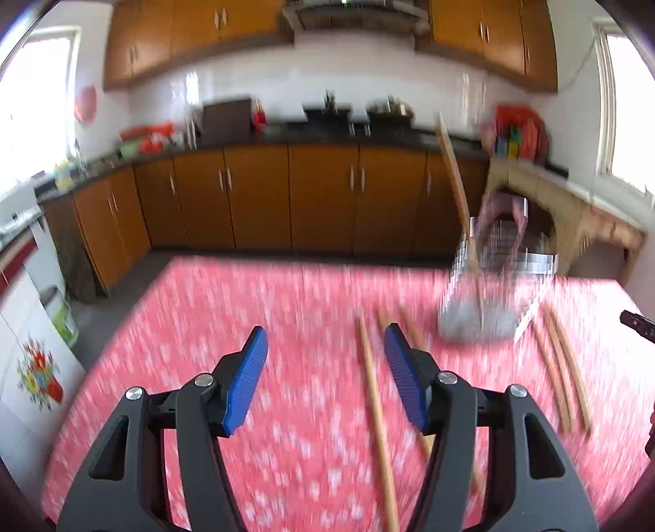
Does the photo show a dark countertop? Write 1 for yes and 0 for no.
1

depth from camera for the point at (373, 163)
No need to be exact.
Roughly 124 centimetres from the viewpoint.

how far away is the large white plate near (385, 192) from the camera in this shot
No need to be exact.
This photo doesn't show any large white plate.

